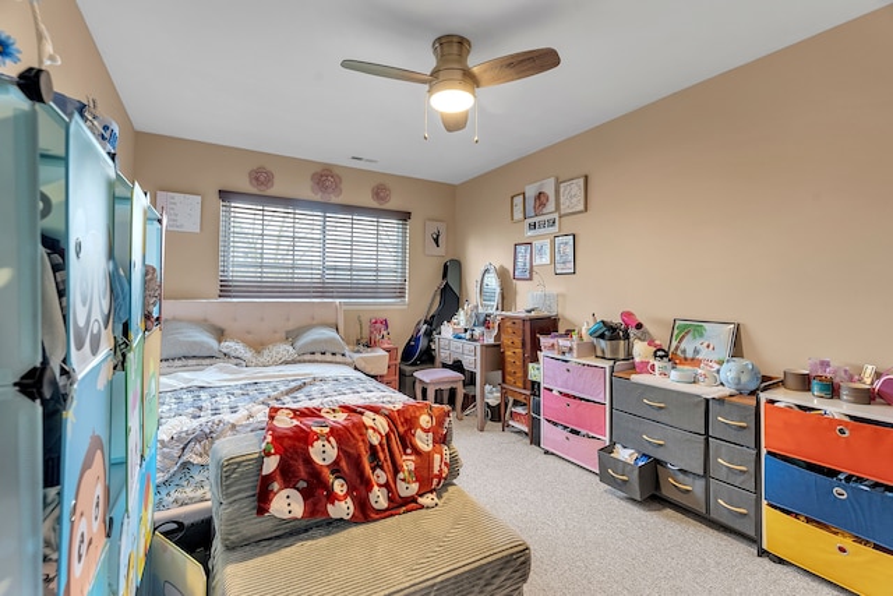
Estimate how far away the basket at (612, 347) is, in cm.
299.0
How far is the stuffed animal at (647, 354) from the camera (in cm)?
285.5
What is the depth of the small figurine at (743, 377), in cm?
225.2
